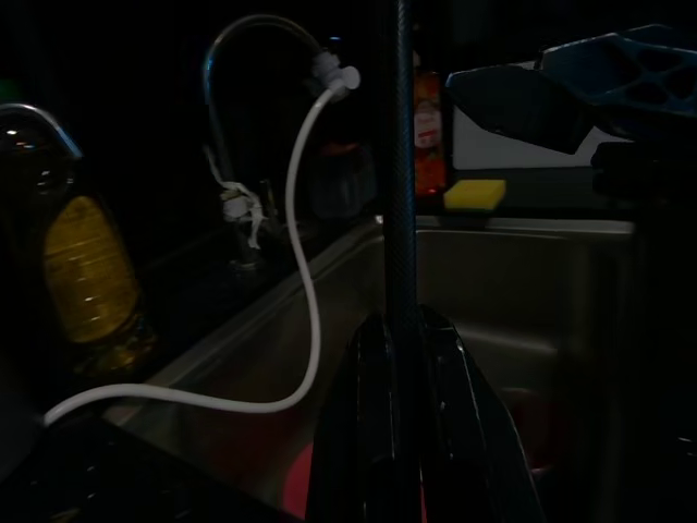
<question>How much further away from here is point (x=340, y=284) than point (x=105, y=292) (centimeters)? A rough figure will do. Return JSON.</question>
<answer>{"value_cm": 21}</answer>
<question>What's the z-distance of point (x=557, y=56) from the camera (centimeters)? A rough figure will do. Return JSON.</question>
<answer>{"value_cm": 16}</answer>
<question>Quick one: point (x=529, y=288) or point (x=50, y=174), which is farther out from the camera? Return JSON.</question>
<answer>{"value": "point (x=529, y=288)"}</answer>
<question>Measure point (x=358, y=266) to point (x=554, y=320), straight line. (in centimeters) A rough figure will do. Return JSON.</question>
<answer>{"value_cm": 29}</answer>
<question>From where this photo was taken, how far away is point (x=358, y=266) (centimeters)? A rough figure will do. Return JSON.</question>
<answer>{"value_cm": 67}</answer>
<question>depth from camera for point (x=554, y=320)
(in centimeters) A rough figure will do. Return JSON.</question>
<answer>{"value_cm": 63}</answer>
